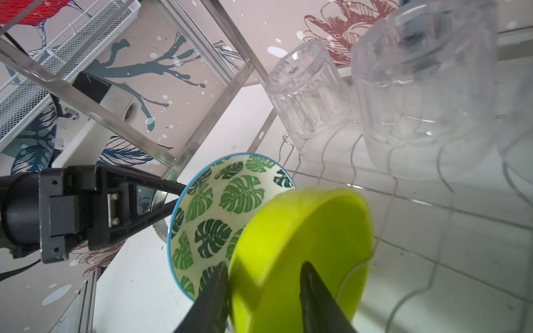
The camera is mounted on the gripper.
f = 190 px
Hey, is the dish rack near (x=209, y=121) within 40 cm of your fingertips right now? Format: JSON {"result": true}
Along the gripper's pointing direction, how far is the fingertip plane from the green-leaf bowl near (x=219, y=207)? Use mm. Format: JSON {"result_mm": 84}
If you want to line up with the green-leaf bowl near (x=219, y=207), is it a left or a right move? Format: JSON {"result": "left"}
